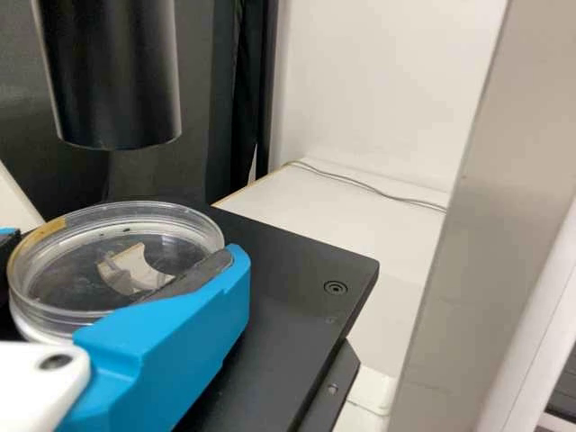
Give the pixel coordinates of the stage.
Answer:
(297, 311)

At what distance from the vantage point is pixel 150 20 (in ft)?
0.409

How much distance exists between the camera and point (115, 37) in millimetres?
120

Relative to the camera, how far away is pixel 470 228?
3.54 inches
